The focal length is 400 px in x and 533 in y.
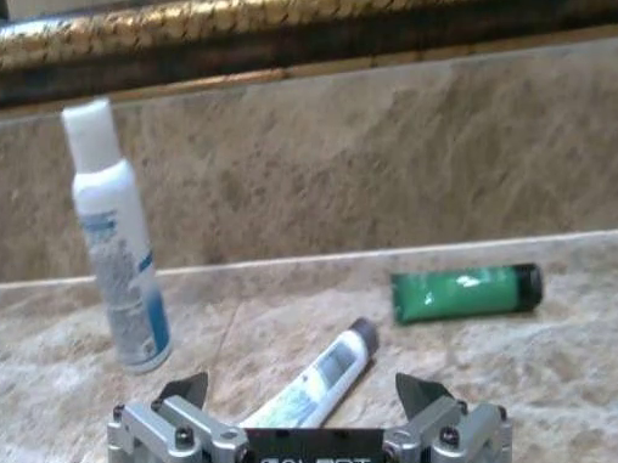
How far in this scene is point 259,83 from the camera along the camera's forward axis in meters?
0.331

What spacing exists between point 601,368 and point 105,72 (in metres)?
0.392

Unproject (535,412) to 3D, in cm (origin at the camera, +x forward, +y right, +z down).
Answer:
(22.6, 12.6, 7.6)

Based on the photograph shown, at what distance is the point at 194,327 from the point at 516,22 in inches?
12.12

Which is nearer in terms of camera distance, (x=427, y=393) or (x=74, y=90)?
(x=427, y=393)

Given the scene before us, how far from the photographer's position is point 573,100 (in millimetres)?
334

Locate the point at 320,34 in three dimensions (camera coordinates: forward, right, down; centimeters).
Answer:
(31.8, 0.8, -11.6)

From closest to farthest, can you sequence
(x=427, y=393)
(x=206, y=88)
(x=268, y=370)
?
(x=427, y=393) → (x=268, y=370) → (x=206, y=88)

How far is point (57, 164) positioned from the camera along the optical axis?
350 millimetres

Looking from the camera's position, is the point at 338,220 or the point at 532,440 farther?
the point at 338,220

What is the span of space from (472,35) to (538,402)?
0.210 metres

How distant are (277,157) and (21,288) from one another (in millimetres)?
281

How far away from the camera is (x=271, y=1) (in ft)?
0.987

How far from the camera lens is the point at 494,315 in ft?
0.957

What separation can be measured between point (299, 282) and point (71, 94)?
0.234 meters

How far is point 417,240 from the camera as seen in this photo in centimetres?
36.9

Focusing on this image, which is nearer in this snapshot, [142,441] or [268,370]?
[142,441]

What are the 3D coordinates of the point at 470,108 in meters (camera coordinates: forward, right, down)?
(0.337, 0.131, -0.075)

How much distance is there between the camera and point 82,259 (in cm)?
37.8

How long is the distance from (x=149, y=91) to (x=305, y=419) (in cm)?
24.4

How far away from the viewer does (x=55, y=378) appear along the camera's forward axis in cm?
27.5

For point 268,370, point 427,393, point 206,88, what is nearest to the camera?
point 427,393

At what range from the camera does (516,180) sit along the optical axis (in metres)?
0.353
